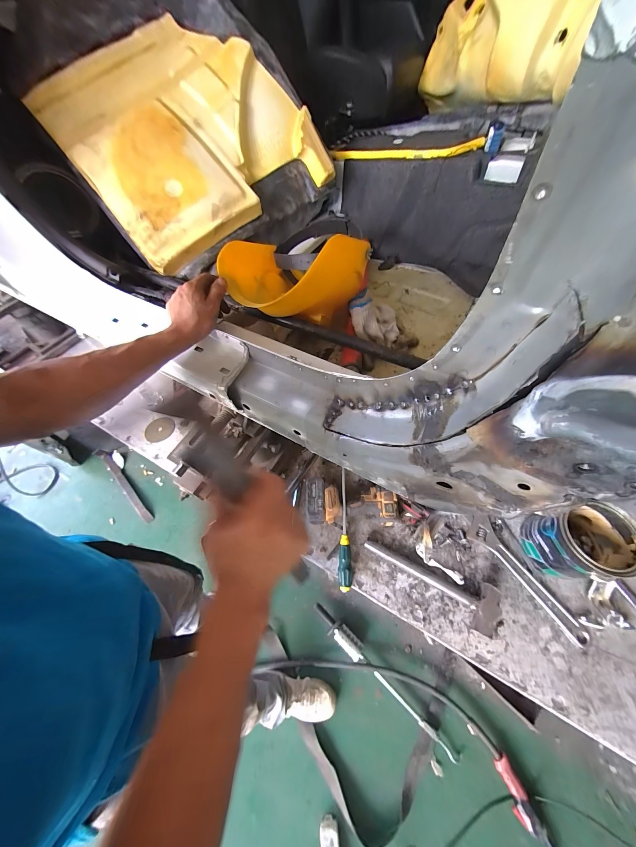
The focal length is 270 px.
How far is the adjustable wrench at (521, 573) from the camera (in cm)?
67.0
